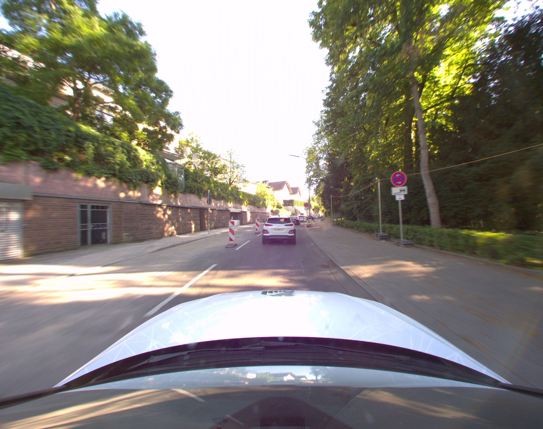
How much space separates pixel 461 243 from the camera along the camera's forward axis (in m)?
6.12

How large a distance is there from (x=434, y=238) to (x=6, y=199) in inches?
581

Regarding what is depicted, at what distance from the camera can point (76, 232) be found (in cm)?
918

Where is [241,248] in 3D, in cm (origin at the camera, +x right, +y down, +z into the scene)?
(-168, 169, 995)

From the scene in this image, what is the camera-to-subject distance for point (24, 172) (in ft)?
24.9

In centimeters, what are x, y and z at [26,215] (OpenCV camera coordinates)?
(-931, 9, 760)

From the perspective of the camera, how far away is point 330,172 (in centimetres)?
2425

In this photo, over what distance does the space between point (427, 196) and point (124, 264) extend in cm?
1208

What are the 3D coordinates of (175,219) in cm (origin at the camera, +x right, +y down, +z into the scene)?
(-769, 50, 1563)

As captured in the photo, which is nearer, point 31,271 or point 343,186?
point 31,271

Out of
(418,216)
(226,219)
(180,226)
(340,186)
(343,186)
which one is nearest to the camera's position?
(418,216)

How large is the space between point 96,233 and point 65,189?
11.4 ft

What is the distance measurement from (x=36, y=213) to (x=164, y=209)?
21.3 feet

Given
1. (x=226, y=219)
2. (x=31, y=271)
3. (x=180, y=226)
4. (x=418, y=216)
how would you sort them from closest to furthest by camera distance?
(x=31, y=271)
(x=418, y=216)
(x=180, y=226)
(x=226, y=219)

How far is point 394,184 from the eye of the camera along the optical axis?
8.28 metres

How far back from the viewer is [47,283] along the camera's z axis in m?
5.12

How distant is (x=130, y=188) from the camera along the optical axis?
11.9 metres

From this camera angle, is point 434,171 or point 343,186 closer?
point 434,171

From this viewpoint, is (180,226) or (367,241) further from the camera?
(180,226)

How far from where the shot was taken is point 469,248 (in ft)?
19.8

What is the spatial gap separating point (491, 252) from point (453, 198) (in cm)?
510

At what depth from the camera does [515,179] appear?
282 inches

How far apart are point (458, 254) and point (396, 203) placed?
6.31m
